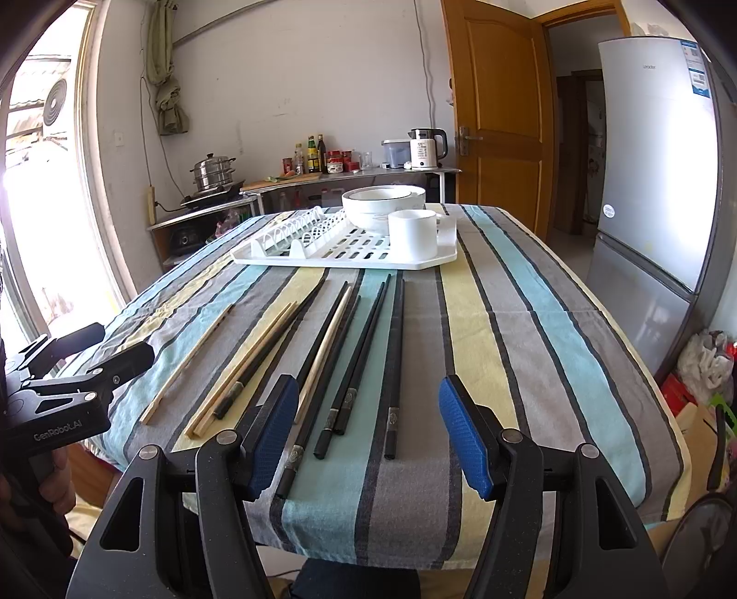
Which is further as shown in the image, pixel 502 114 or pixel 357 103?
pixel 357 103

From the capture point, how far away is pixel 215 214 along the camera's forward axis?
4.801ft

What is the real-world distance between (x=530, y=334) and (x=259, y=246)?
414 mm

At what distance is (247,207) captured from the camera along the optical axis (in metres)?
1.399

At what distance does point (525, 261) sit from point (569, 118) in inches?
123.02

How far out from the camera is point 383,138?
1635 mm

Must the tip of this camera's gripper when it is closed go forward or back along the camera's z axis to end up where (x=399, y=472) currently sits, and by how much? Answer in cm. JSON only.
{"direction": "forward", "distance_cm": 2.4}

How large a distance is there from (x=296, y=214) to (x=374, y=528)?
75.3cm

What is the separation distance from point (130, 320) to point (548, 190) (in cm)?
222.1

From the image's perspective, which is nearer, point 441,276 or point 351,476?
point 351,476

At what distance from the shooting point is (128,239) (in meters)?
1.113

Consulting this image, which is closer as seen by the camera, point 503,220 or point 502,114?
point 503,220

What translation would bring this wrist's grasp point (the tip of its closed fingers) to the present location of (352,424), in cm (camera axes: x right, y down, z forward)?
(-1.1, 4.4, 5.9)

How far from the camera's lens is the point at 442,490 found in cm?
13.9

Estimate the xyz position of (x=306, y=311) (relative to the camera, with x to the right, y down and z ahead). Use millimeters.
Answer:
(-68, 2, 318)

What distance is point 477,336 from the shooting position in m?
0.257

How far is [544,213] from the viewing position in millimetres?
1653

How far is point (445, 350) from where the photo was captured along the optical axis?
0.245m

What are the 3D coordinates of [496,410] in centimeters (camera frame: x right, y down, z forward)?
(9.5, 7.4, 18.4)

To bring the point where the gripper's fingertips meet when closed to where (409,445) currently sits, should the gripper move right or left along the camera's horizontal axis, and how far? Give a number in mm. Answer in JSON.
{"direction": "right", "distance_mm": 27}

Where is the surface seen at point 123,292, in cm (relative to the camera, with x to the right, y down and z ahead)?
(-136.1, -9.5, 115.5)

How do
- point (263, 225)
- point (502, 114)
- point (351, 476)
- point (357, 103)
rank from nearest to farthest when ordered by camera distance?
point (351, 476), point (263, 225), point (502, 114), point (357, 103)

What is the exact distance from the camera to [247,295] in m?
0.362

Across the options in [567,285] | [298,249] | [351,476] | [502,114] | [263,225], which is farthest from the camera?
[502,114]

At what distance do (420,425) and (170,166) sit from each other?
7.146 ft

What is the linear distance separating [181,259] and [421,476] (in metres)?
1.802

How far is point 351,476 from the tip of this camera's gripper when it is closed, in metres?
0.070
